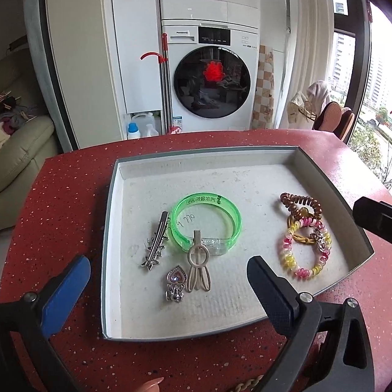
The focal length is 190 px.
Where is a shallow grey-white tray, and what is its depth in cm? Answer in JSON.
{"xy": [111, 226], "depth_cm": 18.2}
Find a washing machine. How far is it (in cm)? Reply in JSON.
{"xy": [209, 81], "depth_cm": 96.4}
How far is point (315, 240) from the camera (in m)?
0.170
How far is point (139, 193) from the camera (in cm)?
24.3
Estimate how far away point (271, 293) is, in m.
0.074
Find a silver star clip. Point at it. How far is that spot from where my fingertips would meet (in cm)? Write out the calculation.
Where the fingertips would meet: pixel (167, 251), depth ≈ 13.1 cm
Silver star clip: pixel (155, 244), depth ≈ 18.2 cm
Forward = object depth − fingertip depth = 18.2 − 13.1 = 5.1 cm
Right of the fingertips ≈ -1.2 cm
Down from the fingertips ≈ 0.6 cm
Straight-line distance = √(forward² + right² + down²) = √(5.1² + (-1.2)² + 0.6²) = 5.3 cm
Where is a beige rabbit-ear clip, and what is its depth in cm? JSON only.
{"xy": [199, 266], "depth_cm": 15.8}
